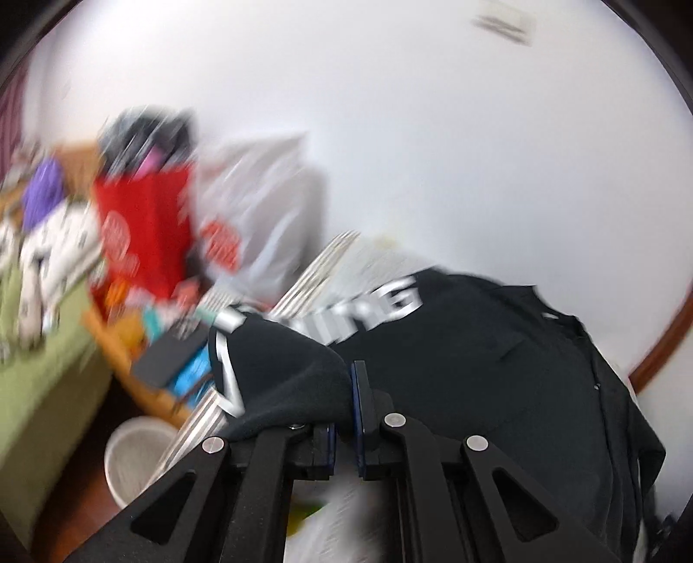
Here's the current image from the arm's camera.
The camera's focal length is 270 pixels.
Operator: depth from camera for the white wall at [433, 130]
A rough figure will do.
Robot: approximately 371 millimeters
Operator: Which of these two is further from the camera: the black sweatshirt at [477, 373], the point at [234, 235]?
Robot: the point at [234, 235]
Operator: What's the distance from my viewpoint to the white bag at [264, 225]? A rough figure will do.
Robot: approximately 487 millimeters
Operator: What's the camera depth reading for the point at [517, 135]? A rough figure will do.
Robot: approximately 314 millimeters
Operator: How long would a straight line from the white bag at [264, 225] to the black sweatshirt at [477, 373] be? A rough figure will do.
Robot: approximately 438 millimeters
